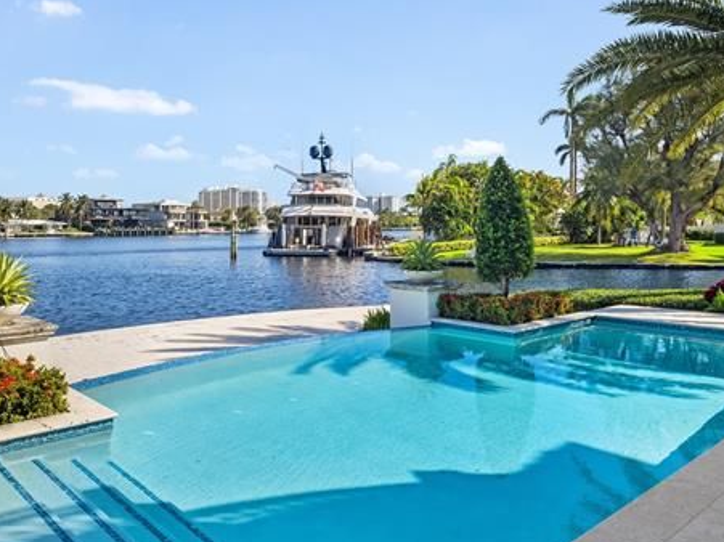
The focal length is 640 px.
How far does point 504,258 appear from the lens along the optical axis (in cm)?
1358

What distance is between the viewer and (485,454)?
22.2ft

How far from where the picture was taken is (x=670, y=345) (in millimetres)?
12323

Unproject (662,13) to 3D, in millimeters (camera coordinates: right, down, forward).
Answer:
(6484, -5677, 14494)

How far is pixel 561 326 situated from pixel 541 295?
917 millimetres

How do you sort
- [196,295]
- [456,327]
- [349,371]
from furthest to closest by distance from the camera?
[196,295] > [456,327] > [349,371]

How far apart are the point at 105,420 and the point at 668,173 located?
35910 millimetres

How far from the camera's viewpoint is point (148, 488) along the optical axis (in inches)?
215

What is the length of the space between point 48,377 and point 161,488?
193 cm

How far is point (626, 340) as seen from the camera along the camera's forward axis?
12777 millimetres

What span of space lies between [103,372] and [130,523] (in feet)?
14.2

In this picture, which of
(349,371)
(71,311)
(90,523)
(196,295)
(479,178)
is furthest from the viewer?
(479,178)

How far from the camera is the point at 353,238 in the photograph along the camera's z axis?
63446 mm

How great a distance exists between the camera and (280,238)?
6467 cm

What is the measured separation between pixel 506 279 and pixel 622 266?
21.1 meters

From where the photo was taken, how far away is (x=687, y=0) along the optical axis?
14607 mm

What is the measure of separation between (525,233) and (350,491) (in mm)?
8982

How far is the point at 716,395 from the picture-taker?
9139 millimetres

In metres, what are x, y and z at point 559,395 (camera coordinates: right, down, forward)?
(2.53, 1.59, 9.02)

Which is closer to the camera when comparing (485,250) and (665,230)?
(485,250)

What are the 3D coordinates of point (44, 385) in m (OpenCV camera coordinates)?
(-3.28, 1.18, 6.34)

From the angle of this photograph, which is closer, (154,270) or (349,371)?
(349,371)
